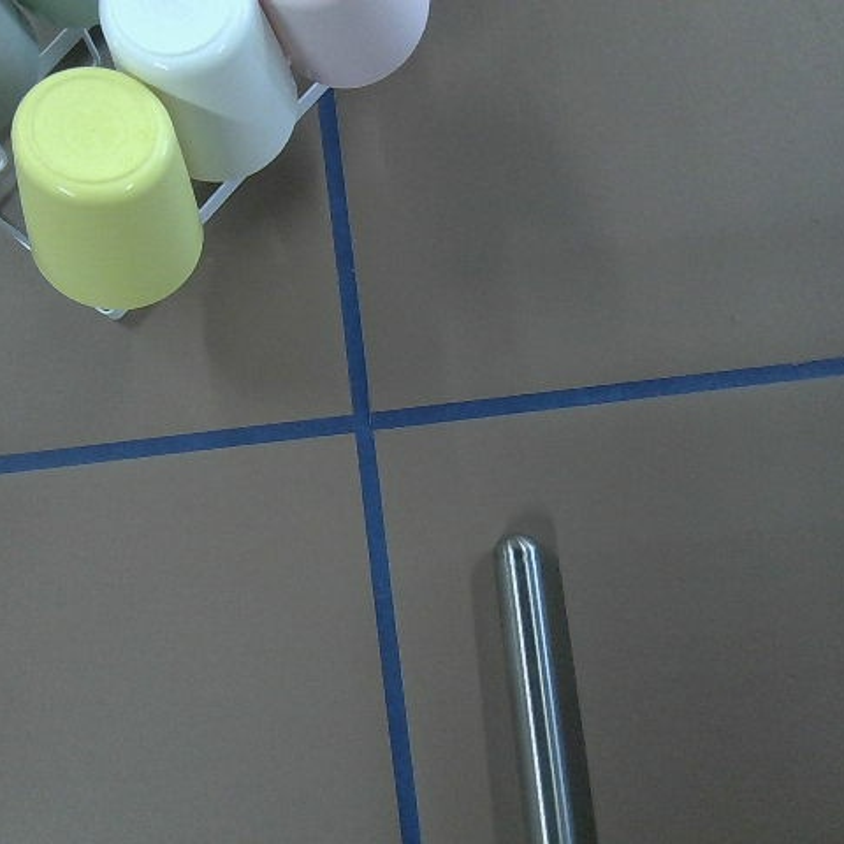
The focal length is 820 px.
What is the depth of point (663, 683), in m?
0.424
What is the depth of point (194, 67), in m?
0.302
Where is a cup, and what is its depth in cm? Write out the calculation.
Location: (113, 218)
Edges: (78, 70), (132, 308)
Apparent size = √((132 − 78)² + (308 − 70)²) = 244 px
Real size ≈ 9.7 cm
Depth = focal length × real size ÷ apparent size = 820 × 9.7 ÷ 244 = 32.6 cm
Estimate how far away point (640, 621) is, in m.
0.428
